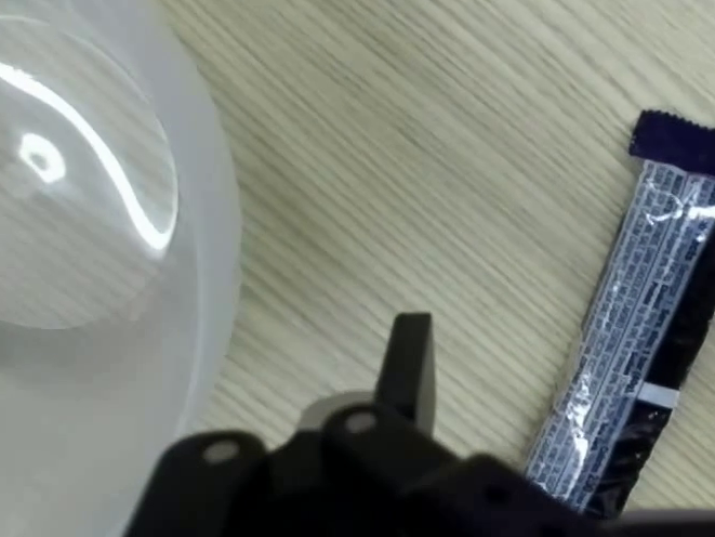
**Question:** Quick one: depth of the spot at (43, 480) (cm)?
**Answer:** about 28.6 cm

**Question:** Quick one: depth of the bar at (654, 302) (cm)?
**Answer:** about 22.5 cm

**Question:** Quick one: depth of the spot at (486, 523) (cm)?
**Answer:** about 8.3 cm

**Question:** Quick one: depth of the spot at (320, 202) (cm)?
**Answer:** about 26.2 cm

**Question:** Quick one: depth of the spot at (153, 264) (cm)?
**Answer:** about 28.3 cm

